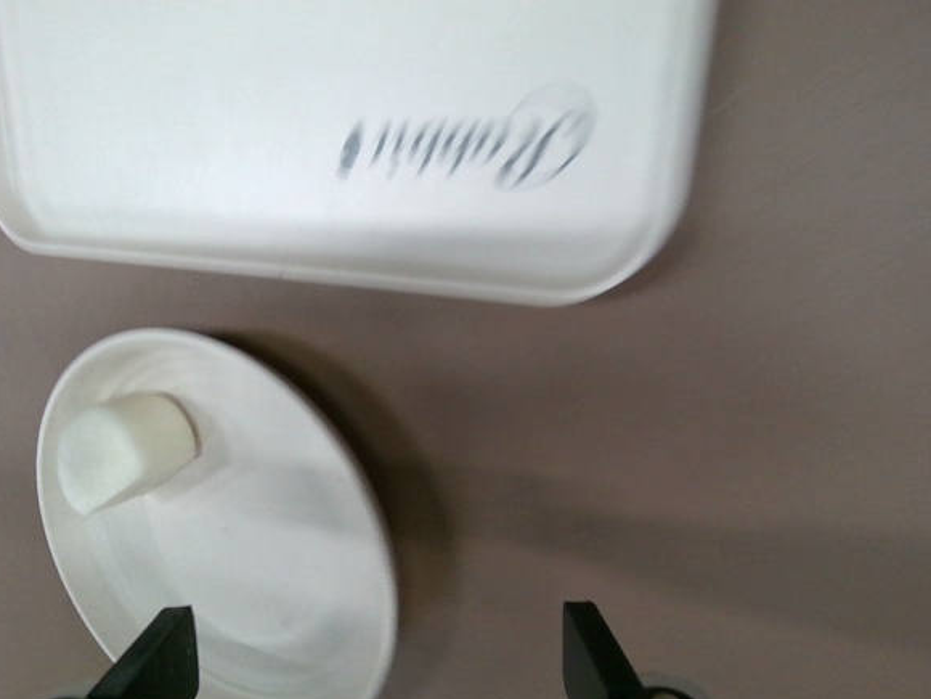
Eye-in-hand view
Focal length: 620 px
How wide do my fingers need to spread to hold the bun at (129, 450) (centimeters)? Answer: Approximately 4.1 centimeters.
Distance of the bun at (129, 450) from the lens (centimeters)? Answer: Approximately 25.1 centimeters.
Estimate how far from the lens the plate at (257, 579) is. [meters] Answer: Approximately 0.282 meters.
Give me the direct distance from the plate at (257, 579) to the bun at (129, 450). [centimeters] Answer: Approximately 8.2 centimeters.
